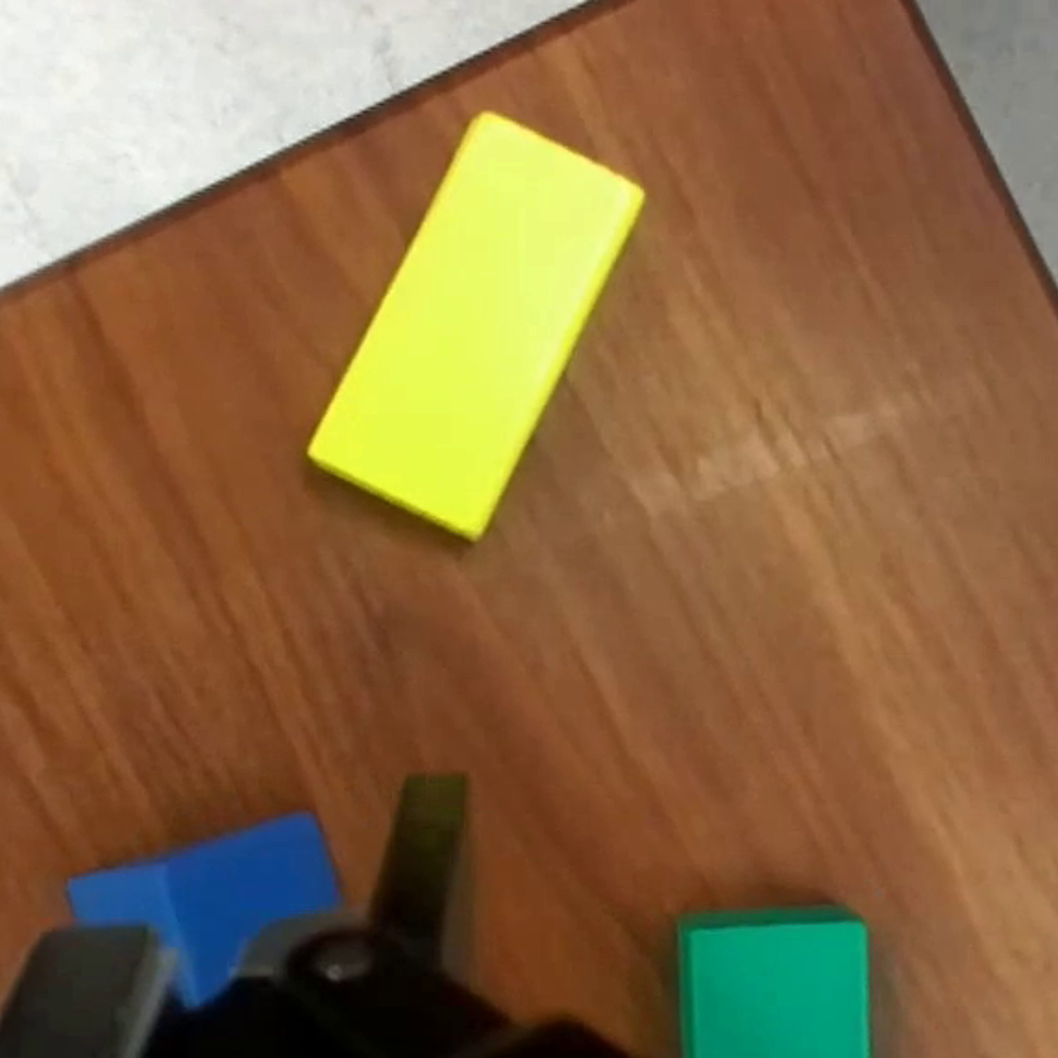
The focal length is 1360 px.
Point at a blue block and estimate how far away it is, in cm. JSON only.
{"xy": [248, 881], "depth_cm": 21.3}
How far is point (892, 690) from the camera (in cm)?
23.4
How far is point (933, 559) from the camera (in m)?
0.23
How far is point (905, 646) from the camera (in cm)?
23.4
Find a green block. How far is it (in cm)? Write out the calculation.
Position in the image: (774, 964)
Endpoints: (681, 1022), (867, 1017)
Span in the image = √((867 − 681)² + (1022 − 1017)²) = 186 px
True span ≈ 3.0 cm
Distance from the camera = focal length × true span / span in the image = 1360 × 3.0 / 186 = 21.9 cm
